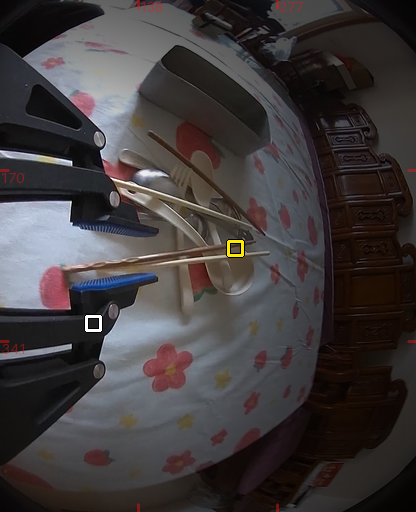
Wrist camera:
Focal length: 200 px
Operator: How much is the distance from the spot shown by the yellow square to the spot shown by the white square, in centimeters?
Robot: 17.8
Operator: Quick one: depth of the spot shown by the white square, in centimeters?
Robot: 6.5
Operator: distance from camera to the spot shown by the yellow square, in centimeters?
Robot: 22.0
